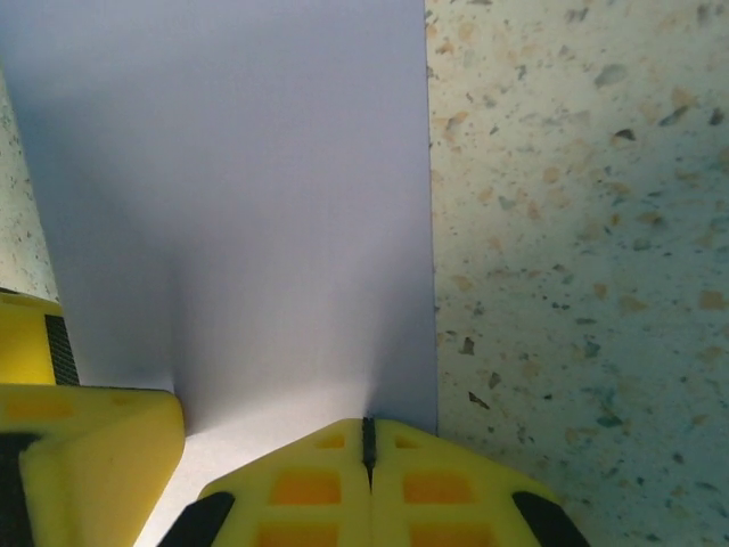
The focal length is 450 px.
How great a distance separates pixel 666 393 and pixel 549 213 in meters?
0.031

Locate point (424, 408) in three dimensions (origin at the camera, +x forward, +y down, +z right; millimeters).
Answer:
(86, 25, 11)

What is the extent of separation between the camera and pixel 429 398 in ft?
0.279

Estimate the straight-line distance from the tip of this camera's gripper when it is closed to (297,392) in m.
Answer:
0.021

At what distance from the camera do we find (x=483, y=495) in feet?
0.208

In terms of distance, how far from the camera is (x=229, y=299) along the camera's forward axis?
0.351ft

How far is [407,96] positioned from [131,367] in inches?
4.53

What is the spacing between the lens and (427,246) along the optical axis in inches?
3.11

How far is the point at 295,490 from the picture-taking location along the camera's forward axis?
71 mm

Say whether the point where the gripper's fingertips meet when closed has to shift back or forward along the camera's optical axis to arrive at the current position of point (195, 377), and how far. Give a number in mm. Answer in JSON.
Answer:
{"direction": "forward", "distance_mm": 27}

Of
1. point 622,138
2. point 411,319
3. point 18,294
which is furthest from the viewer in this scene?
point 18,294

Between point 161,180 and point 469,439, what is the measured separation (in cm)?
9.4

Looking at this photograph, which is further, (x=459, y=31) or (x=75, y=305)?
(x=75, y=305)

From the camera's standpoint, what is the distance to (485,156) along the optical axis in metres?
0.070

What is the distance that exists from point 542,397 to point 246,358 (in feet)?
0.222

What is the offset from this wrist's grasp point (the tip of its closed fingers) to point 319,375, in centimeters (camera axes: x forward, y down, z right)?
(0.4, -1.3, -1.2)

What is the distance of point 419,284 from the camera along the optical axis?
0.266 ft

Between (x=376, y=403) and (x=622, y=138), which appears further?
(x=376, y=403)

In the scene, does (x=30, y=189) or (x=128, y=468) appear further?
(x=30, y=189)

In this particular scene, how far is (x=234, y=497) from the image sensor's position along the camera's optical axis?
63 mm

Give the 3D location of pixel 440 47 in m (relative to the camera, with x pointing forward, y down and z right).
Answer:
(0.071, -0.037, 0.012)

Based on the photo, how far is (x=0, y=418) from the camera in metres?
0.068

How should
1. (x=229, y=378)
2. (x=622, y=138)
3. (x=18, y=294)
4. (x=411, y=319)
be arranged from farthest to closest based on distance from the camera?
(x=18, y=294) > (x=229, y=378) > (x=411, y=319) > (x=622, y=138)

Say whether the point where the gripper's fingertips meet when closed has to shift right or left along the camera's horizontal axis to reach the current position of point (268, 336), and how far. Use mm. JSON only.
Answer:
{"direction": "left", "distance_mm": 24}

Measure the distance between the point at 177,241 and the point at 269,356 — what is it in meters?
0.039

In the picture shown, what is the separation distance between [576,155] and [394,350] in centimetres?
4.6

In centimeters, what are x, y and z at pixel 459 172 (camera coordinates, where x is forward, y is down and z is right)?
(7.3, -1.7, 1.5)
